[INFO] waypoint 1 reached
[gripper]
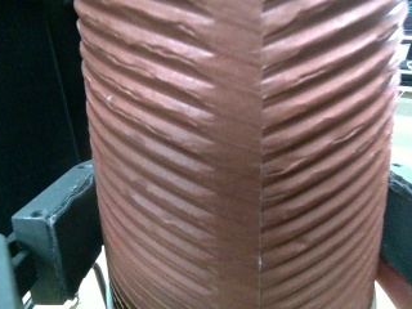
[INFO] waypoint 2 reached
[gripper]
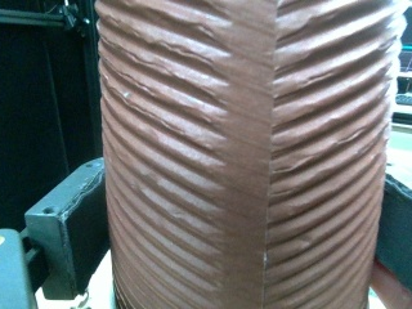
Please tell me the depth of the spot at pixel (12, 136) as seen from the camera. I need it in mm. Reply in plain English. The spot at pixel (12, 136) lies at roughly 1030 mm from the camera.
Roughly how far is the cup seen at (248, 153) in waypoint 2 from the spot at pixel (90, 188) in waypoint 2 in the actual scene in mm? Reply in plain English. The cup seen at (248, 153) in waypoint 2 and the spot at pixel (90, 188) in waypoint 2 are 47 mm apart.
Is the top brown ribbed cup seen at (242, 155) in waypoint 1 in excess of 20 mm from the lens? Yes.
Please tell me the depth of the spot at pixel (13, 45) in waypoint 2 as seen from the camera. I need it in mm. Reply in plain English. In camera coordinates, the spot at pixel (13, 45) in waypoint 2 has a depth of 975 mm.
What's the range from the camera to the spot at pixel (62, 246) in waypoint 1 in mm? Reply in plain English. The spot at pixel (62, 246) in waypoint 1 lies at roughly 66 mm from the camera.
